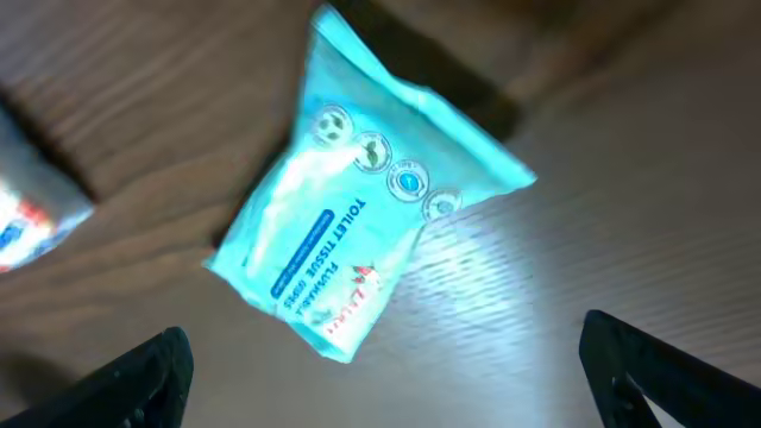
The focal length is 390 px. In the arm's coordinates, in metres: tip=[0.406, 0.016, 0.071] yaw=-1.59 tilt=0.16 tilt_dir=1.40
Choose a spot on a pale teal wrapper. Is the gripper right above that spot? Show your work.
Pale teal wrapper: at (356, 232)
Where the gripper would land: (400, 246)
Offset right in the picture: about -0.016 m
Offset up in the picture: about 0.006 m
Picture right, in the arm's axes = (cos(yaw), sin(yaw)) = (cos(-1.59), sin(-1.59)) = (-0.019, -1.000)
Picture up, in the arm's axes = (-sin(yaw), cos(yaw)) = (1.000, -0.019)
Move = offset right * picture right + offset up * picture up = -0.016 * (-0.019, -1.000) + 0.006 * (1.000, -0.019) = (0.006, 0.016) m
Target = tip + move = (0.406, 0.016) + (0.006, 0.016) = (0.412, 0.032) m
Distance to move = sqrt(0.006^2 + 0.016^2) = 0.017 m
Lined up (within 0.02 m)? 0.017 < 0.02, so yes
